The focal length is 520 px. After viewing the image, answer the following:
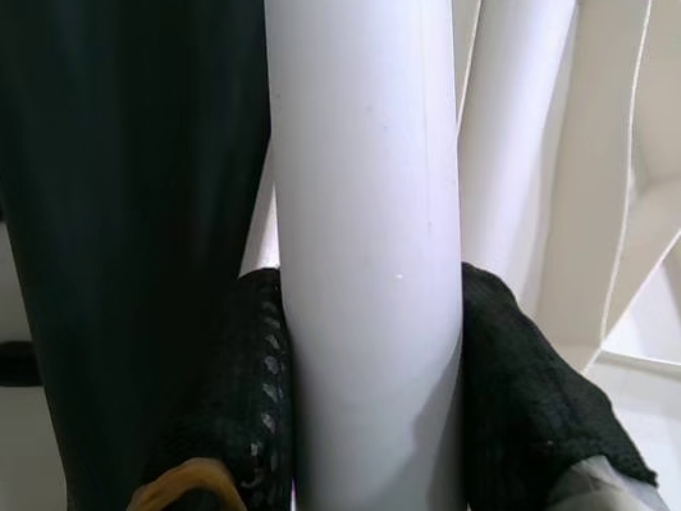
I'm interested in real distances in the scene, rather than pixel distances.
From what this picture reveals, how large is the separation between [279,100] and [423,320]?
39 mm

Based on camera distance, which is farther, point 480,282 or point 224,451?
point 480,282

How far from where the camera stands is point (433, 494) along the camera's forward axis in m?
0.071

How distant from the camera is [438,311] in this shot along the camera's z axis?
7.2cm

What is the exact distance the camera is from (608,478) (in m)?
0.054

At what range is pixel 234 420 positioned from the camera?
5.8 centimetres

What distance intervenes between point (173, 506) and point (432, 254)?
44 millimetres

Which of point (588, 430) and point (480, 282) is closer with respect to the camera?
point (588, 430)

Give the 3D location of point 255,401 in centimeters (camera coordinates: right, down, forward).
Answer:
(-1.0, 1.7, 6.1)

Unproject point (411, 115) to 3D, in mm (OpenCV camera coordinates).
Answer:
(10, -19, 72)

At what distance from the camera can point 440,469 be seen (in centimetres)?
7.1

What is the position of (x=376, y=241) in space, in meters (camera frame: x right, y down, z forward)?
(0.005, -0.002, 0.070)

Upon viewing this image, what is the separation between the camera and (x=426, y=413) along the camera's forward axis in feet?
0.230

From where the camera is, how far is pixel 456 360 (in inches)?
2.89

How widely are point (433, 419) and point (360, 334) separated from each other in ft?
0.051

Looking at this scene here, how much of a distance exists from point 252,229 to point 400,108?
0.080 meters

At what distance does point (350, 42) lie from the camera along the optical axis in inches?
2.79

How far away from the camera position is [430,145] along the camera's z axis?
2.90 inches

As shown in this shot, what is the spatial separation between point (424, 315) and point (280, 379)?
2.1 centimetres

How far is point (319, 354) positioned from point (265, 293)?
0.014 meters
